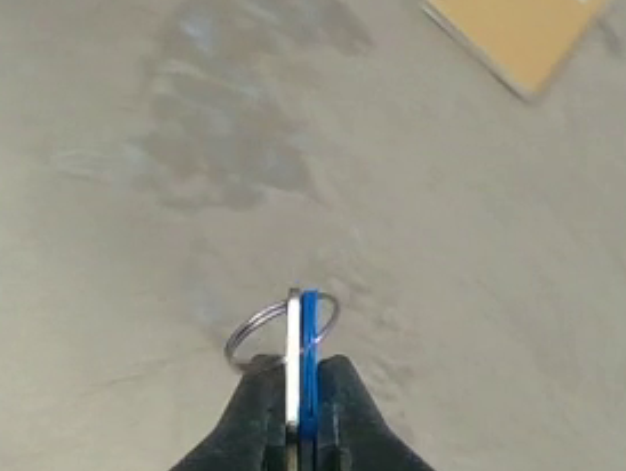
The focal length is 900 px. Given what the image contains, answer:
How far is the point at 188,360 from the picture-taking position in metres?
0.381

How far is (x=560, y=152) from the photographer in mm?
477

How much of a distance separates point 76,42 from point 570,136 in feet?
0.843

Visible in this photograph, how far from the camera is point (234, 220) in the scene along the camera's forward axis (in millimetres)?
407

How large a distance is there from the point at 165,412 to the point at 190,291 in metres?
0.054

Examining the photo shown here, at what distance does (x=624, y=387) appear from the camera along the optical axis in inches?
17.52

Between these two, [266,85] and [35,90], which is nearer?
[35,90]

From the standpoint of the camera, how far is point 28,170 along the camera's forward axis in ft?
1.261

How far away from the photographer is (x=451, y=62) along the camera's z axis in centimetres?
47.2

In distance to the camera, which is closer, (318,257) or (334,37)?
(318,257)

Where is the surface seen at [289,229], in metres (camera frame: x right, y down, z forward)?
(-0.011, -0.002, 0.414)

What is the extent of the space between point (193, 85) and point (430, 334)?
0.160 meters

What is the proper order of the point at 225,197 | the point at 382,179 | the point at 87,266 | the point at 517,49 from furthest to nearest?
the point at 517,49
the point at 382,179
the point at 225,197
the point at 87,266

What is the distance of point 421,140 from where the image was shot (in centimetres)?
45.2

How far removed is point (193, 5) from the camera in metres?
0.434

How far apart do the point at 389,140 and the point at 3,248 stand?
0.620 ft

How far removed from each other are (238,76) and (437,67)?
10.7cm

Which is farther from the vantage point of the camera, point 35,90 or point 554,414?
point 554,414

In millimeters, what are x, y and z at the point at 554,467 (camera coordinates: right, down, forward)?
(114, 110, 419)

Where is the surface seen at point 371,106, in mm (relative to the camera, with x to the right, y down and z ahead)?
(29, -63, 448)

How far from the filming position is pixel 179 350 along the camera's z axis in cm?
38.1

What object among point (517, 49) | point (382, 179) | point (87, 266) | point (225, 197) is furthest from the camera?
point (517, 49)

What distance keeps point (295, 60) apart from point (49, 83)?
118mm
